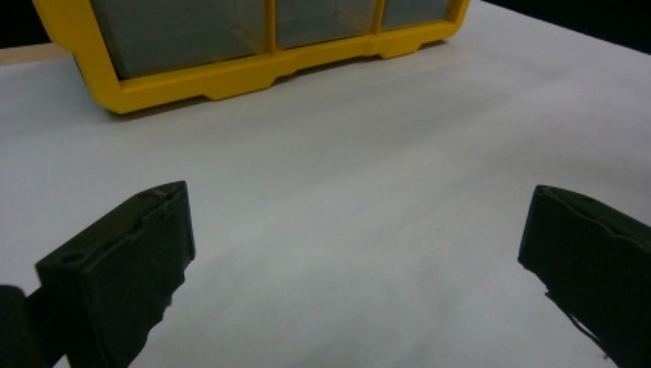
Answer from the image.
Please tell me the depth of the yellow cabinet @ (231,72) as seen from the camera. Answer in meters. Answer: About 0.258 meters
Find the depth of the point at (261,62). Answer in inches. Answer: About 10.6 inches
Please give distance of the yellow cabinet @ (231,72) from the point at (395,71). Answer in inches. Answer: About 6.6 inches
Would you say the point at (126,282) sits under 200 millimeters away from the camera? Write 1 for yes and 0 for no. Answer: 1
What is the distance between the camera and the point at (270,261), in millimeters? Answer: About 164 millimeters
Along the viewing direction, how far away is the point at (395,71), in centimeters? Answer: About 33.7 centimeters
